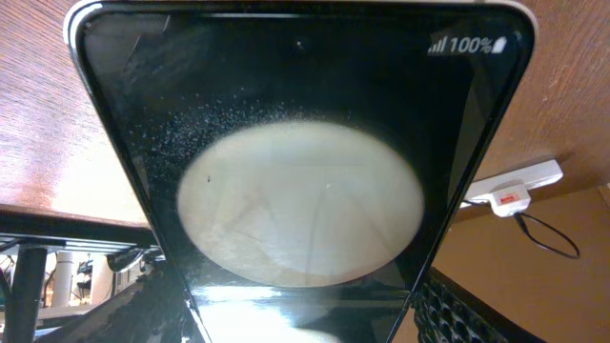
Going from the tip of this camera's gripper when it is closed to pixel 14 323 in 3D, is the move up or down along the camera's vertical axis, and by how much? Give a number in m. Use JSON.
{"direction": "down", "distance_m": 0.117}

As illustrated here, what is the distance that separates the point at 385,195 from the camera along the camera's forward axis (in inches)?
2.82

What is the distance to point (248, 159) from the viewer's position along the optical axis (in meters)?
0.063

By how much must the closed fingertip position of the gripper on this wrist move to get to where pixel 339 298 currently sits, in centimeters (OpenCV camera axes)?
(1.2, 0.7, 0.3)

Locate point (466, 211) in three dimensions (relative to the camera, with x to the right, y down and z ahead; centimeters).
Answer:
(38.9, 9.7, 74.3)

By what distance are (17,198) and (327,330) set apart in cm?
32.4

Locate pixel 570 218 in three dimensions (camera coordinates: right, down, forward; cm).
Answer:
(67.6, 11.9, 78.0)

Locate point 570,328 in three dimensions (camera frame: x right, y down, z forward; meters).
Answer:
(0.603, 0.356, 0.697)

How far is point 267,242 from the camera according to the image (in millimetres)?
79

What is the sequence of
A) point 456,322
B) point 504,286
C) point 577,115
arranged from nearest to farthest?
point 456,322, point 577,115, point 504,286

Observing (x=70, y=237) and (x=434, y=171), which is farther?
(x=70, y=237)

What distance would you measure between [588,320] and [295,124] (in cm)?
96.3

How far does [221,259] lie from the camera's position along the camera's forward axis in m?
0.084

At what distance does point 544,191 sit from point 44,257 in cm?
90.0

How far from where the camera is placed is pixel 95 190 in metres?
0.294

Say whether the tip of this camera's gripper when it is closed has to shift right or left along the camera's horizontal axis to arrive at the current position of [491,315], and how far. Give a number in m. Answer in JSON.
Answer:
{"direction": "right", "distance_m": 0.040}

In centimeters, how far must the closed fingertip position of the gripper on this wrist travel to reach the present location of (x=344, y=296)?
1.5

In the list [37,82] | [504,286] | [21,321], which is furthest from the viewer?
[504,286]

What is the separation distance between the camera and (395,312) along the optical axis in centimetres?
10.5

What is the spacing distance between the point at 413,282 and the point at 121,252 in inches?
18.02

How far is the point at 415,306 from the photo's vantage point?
97 millimetres

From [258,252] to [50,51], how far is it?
0.513 feet

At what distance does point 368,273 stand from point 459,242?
88.3 centimetres

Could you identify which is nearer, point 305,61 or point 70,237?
point 305,61

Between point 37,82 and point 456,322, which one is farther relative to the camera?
point 37,82

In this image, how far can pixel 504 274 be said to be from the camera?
0.782 m

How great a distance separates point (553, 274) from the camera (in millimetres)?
745
